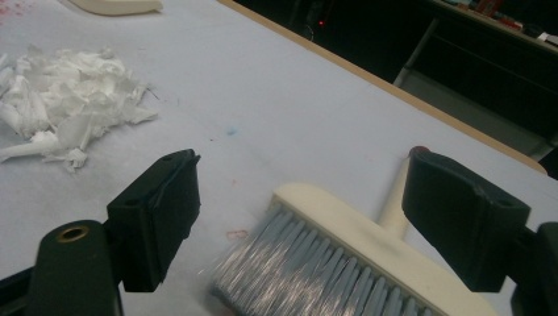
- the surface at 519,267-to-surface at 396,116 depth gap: 0.313m
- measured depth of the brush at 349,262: 0.176m
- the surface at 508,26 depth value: 0.978m
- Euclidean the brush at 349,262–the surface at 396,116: 0.260m
